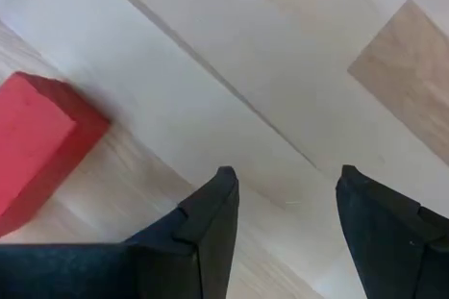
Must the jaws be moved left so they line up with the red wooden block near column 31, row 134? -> Yes.
